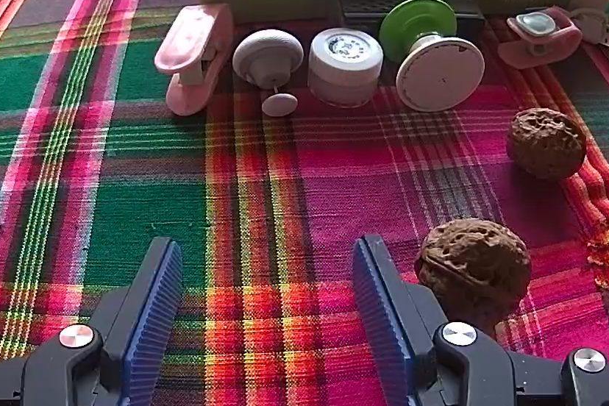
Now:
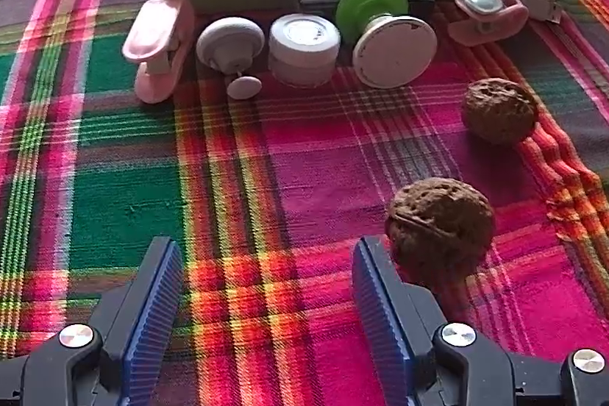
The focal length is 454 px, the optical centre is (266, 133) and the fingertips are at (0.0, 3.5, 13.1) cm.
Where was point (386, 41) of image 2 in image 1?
[431, 63]
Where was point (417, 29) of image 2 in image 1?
[464, 51]
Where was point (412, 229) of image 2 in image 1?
[442, 273]
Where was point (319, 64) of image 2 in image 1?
[360, 83]
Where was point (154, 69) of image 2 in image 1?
[188, 80]
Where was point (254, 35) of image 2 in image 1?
[293, 49]
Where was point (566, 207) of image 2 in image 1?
[607, 251]
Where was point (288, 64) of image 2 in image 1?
[328, 81]
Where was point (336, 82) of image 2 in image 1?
[377, 103]
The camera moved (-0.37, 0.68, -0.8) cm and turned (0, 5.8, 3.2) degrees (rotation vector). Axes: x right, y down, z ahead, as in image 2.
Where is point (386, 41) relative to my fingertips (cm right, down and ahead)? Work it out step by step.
Same point in image 1: (431, 63)
Lens distortion: too large to triangulate
Depth ≈ 16.0 cm
Right of the camera ≈ 4.4 cm
Down from the camera ≈ -3.4 cm
From the fingertips = (right, down, depth) - fingertips = (4.4, -3.4, 16.0) - (0.0, 3.5, 13.1) = (4.4, -6.9, 2.9) cm
Would closing now pinch that exact spot? no
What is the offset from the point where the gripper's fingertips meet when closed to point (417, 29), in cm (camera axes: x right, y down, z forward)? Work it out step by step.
Same point in image 1: (464, 51)
Lens distortion: large, but it has little effect on this depth
Corrected for the turn = (464, 51) rotated by (0, -5.8, -3.2) degrees = (407, 45)
Parallax in y = 45 - 29 = 16 px
Pixels from centre = 45 - 133 = -88 px
Depth = (focal length · move down - pixels from centre · move ahead) / parallax = (454 · 0.68 - (-88) · (-0.8)) / 16 = (308.72 - 70.4) / 16 = 238.32 / 16 = 14.9 cm
Right of the camera ≈ 5.3 cm
Down from the camera ≈ -3.6 cm
From the fingertips = (right, down, depth) - fingertips = (5.3, -3.6, 14.9) - (0.0, 3.5, 13.1) = (5.3, -7.1, 1.8) cm
Would closing now pinch that exact spot? no
